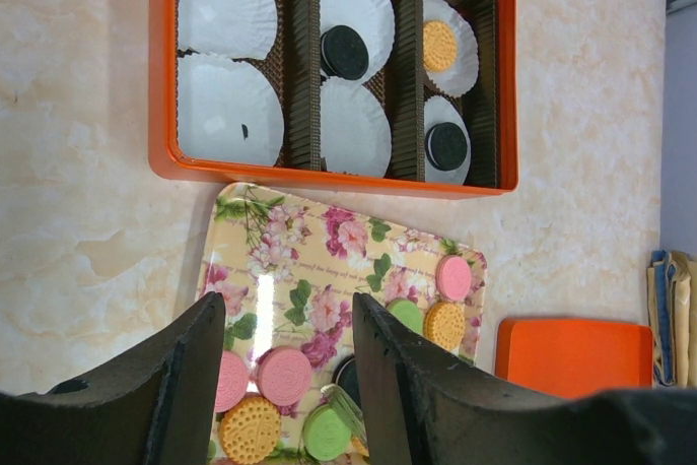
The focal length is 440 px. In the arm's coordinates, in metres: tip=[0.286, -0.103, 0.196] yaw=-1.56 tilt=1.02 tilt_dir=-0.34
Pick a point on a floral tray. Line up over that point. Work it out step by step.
Floral tray: at (299, 253)
Going straight down, the gripper lands at: (163, 284)
Error right in the picture ≈ 0.108 m
Error up in the picture ≈ 0.023 m
Picture right, in the arm's axes = (cos(yaw), sin(yaw)) = (cos(-1.56), sin(-1.56)) = (0.011, -1.000)
Picture up, in the arm's axes = (-sin(yaw), cos(yaw)) = (1.000, 0.011)
Move = error right * picture right + error up * picture up = 0.108 * (0.011, -1.000) + 0.023 * (1.000, 0.011) = (0.024, -0.108) m
New position = tip + move = (0.286, -0.103) + (0.024, -0.108) = (0.310, -0.211) m
Length of the move = sqrt(0.024^2 + (-0.108)^2) = 0.111 m
Lined up to begin with (within 0.02 m)? 0.111 >= 0.02, so no
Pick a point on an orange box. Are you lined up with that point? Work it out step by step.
Orange box: at (173, 167)
Going straight down, the gripper lands at: (163, 284)
Error right in the picture ≈ -0.004 m
Error up in the picture ≈ 0.073 m
Picture right, in the arm's axes = (cos(yaw), sin(yaw)) = (cos(-1.56), sin(-1.56)) = (0.011, -1.000)
Picture up, in the arm's axes = (-sin(yaw), cos(yaw)) = (1.000, 0.011)
Move = error right * picture right + error up * picture up = -0.004 * (0.011, -1.000) + 0.073 * (1.000, 0.011) = (0.073, 0.005) m
New position = tip + move = (0.286, -0.103) + (0.073, 0.005) = (0.359, -0.098) m
Length of the move = sqrt(0.073^2 + 0.005^2) = 0.073 m
Lined up (within 0.02 m)? 0.073 >= 0.02, so no
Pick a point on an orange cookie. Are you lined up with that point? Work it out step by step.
Orange cookie: at (252, 420)
Going straight down, the gripper lands at: (163, 284)
Error right in the picture ≈ 0.064 m
Error up in the picture ≈ -0.102 m
Picture right, in the arm's axes = (cos(yaw), sin(yaw)) = (cos(-1.56), sin(-1.56)) = (0.011, -1.000)
Picture up, in the arm's axes = (-sin(yaw), cos(yaw)) = (1.000, 0.011)
Move = error right * picture right + error up * picture up = 0.064 * (0.011, -1.000) + (-0.102) * (1.000, 0.011) = (-0.101, -0.065) m
New position = tip + move = (0.286, -0.103) + (-0.101, -0.065) = (0.185, -0.168) m
Length of the move = sqrt((-0.101)^2 + (-0.065)^2) = 0.120 m
Lined up (within 0.02 m)? 0.120 >= 0.02, so no
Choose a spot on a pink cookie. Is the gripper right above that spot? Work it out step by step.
Pink cookie: at (284, 378)
Going straight down, the gripper lands at: (163, 284)
Error right in the picture ≈ 0.092 m
Error up in the picture ≈ -0.074 m
Picture right, in the arm's axes = (cos(yaw), sin(yaw)) = (cos(-1.56), sin(-1.56)) = (0.011, -1.000)
Picture up, in the arm's axes = (-sin(yaw), cos(yaw)) = (1.000, 0.011)
Move = error right * picture right + error up * picture up = 0.092 * (0.011, -1.000) + (-0.074) * (1.000, 0.011) = (-0.073, -0.093) m
New position = tip + move = (0.286, -0.103) + (-0.073, -0.093) = (0.213, -0.196) m
Length of the move = sqrt((-0.073)^2 + (-0.093)^2) = 0.118 m
Lined up (within 0.02 m)? 0.118 >= 0.02, so no
